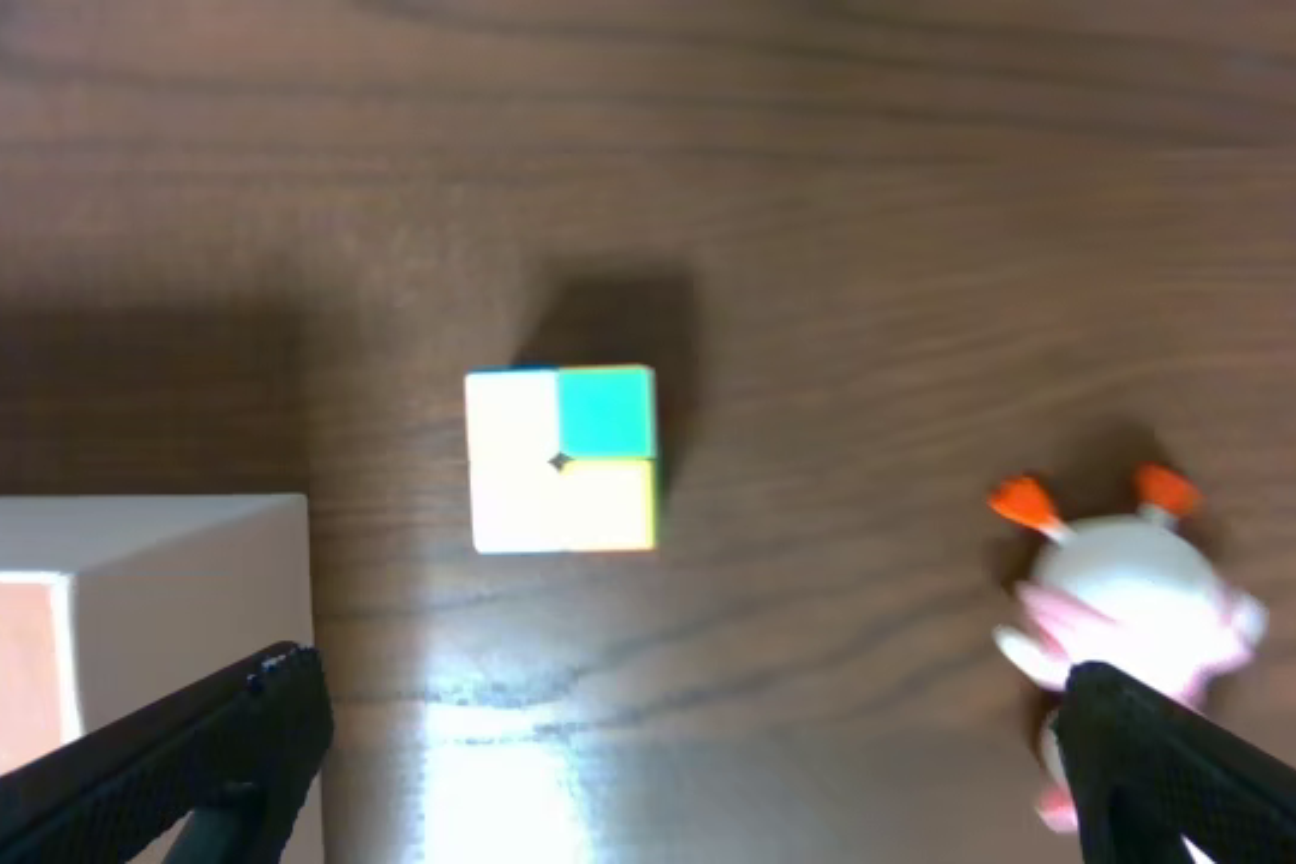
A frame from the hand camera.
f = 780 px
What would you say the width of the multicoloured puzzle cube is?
The multicoloured puzzle cube: about 2.0 inches.
